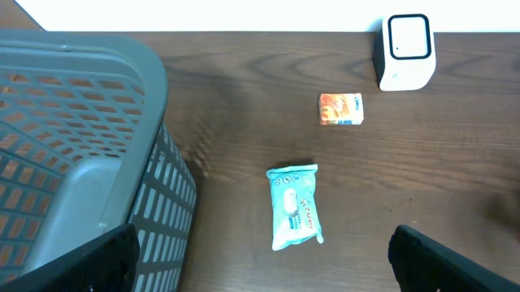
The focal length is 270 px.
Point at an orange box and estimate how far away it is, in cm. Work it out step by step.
Pixel: (340, 105)
Opposite edges: (319, 109), (362, 109)
Apparent span = 362 − 319 = 43 px
Physical span ≈ 7.6 cm
Depth = focal length × physical span ÷ apparent span = 270 × 7.6 ÷ 43 = 47.7 cm
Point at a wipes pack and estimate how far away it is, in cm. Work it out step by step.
Pixel: (296, 226)
Opposite edges: (291, 166), (297, 244)
Apparent span = √((297 − 291)² + (244 − 166)²) = 78 px
Physical span ≈ 12.1 cm
Depth = focal length × physical span ÷ apparent span = 270 × 12.1 ÷ 78 = 41.9 cm
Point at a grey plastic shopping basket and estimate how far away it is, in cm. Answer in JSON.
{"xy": [94, 173], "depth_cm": 46.0}
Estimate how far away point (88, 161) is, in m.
0.452
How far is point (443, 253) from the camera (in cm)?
7.2
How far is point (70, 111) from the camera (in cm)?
31.9
